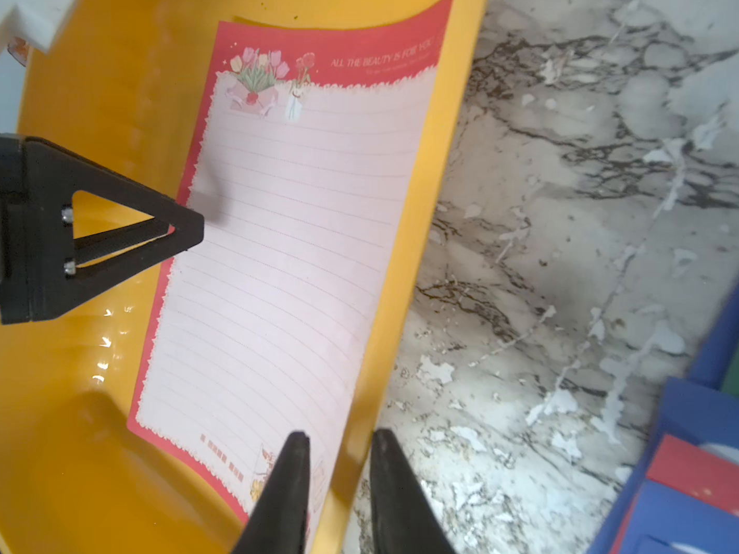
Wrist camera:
For the hand to aim right at the shallow yellow-orange plastic tray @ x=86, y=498, up or down according to its camera? Reply in plain English.
Answer:
Down in the wrist-cam view.
In this picture, the shallow yellow-orange plastic tray is left of the gripper or right? Reply in plain English.
Answer:
My answer: left.
Along the approach vector, what's the offset from the TCP to the shallow yellow-orange plastic tray? Reply in plain English.
Answer:
Roughly 6.5 cm.
